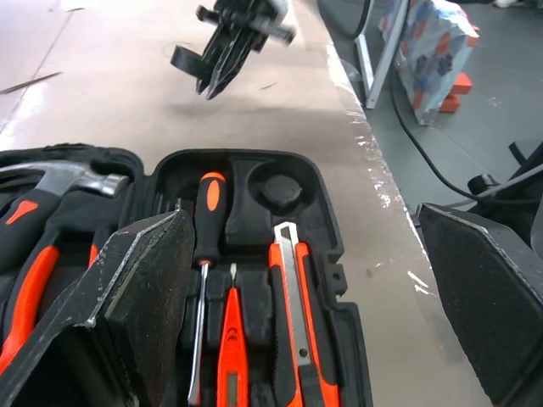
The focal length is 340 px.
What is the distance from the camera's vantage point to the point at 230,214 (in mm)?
258

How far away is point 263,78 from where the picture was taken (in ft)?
1.320

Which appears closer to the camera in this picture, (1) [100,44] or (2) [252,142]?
(2) [252,142]

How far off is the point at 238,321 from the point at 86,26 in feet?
1.432

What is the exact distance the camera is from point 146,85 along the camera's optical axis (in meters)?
0.367

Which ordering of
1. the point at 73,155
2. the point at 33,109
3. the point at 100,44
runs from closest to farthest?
the point at 73,155, the point at 33,109, the point at 100,44

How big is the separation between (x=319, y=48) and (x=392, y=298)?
0.360m

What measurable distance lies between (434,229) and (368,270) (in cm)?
17.4

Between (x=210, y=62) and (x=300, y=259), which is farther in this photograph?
(x=210, y=62)

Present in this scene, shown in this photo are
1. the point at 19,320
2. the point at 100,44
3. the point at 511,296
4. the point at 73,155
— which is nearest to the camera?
the point at 511,296

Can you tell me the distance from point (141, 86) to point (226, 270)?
0.246 m

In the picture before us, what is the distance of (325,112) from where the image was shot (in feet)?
1.237

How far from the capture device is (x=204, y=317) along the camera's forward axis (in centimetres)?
20.9

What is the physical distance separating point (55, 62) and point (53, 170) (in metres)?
0.191

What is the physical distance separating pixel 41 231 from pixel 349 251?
0.227 m

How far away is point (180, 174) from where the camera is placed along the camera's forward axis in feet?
0.921

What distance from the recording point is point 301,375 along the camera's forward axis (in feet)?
0.628

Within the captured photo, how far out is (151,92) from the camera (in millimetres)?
360

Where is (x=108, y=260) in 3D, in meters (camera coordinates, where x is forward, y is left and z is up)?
(0.065, 0.031, -0.011)

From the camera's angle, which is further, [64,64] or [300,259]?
[64,64]

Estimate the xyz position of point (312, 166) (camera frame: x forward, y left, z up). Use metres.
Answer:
(0.285, -0.035, 0.032)

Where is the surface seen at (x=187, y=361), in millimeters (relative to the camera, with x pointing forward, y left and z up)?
(194, 48, -92)

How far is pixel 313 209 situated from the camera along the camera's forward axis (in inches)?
10.56
